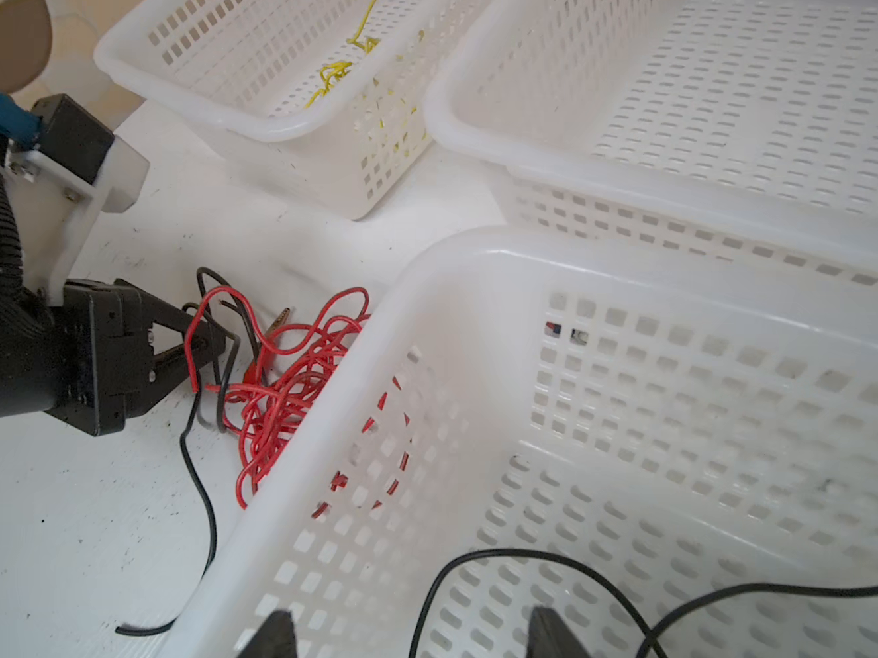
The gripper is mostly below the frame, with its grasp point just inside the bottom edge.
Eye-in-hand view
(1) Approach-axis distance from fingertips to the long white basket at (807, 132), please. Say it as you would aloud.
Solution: Two hundred forty-four millimetres.
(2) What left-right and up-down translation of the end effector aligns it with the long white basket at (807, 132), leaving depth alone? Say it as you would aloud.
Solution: Right by two hundred forty-seven millimetres, then up by ninety-two millimetres.
